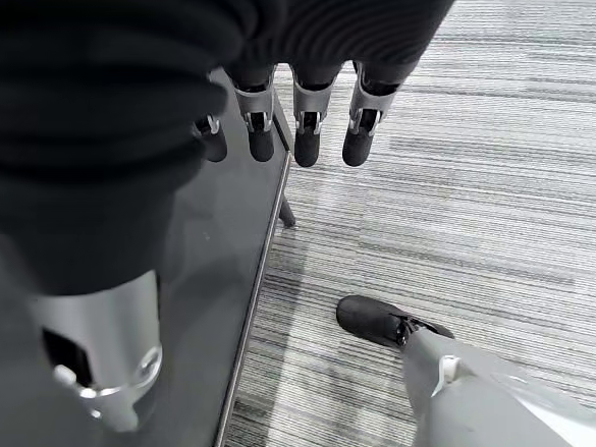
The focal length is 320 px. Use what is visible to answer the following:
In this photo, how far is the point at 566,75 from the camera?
60.9cm

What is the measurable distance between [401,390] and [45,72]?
1.909 feet

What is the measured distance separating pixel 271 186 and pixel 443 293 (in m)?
0.366

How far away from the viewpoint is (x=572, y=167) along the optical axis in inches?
22.21

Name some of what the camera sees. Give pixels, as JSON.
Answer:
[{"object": "striped floor", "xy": [462, 177]}]

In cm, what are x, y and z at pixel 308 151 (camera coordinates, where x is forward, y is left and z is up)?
(18.3, -0.6, 4.1)

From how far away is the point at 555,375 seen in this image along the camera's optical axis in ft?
1.590

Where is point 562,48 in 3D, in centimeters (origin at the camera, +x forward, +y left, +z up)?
(62.4, -49.1, 32.5)

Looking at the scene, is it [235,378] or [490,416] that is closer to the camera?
[490,416]

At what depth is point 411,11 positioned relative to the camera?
0.200ft

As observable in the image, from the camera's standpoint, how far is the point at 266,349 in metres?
0.563

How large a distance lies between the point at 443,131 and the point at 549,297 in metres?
0.328

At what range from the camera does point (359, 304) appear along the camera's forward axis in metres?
0.541

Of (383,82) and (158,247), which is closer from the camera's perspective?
(158,247)

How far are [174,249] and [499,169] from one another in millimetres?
592

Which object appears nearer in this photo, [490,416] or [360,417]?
[490,416]

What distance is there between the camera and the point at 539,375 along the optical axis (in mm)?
490

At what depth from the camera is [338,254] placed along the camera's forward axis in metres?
0.589
